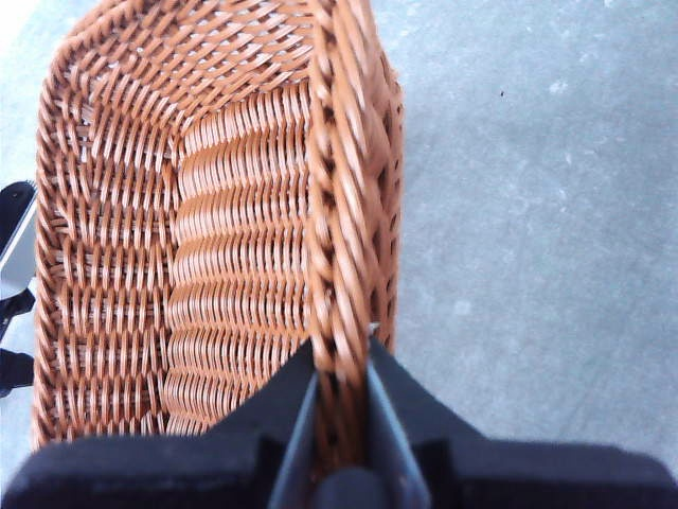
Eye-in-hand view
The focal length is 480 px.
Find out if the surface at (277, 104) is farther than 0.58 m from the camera nope
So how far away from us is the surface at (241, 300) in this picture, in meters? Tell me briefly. 0.231 m, roughly.
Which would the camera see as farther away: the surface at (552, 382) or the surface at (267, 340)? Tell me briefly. That would be the surface at (552, 382).
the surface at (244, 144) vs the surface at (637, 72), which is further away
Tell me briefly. I'd go with the surface at (637, 72).
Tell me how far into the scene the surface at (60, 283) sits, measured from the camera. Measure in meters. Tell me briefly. Looks like 0.240 m.
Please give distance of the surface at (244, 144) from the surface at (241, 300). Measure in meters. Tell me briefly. Roughly 0.080 m.
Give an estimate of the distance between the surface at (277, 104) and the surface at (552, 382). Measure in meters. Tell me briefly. The distance is about 0.226 m.
